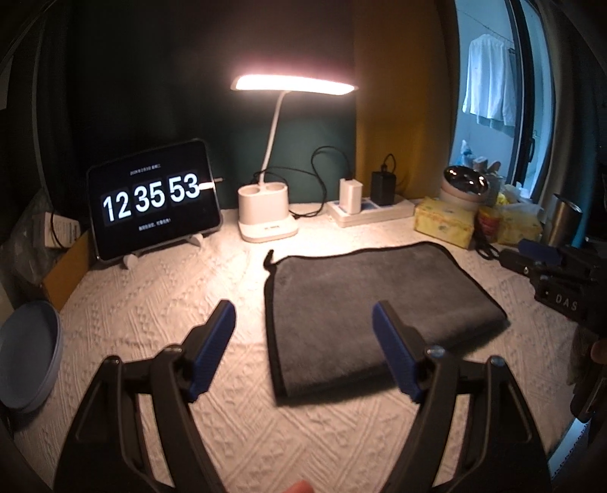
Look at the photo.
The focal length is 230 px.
Distance of the white textured tablecloth at pixel column 159, row 295 from the lens, in cm? Format: JSON
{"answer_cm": 26.7}
Distance of point column 477, row 210 from the lens, in cm? Format: JSON
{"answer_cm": 38.0}
Distance of point column 196, row 324 from the lens, in cm? Format: JSON
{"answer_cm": 23.7}
Distance of point column 153, row 136 from the lens, in cm? Format: JSON
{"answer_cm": 34.2}
Distance of point column 327, row 162 from the lens, in cm? Format: JSON
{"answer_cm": 44.5}
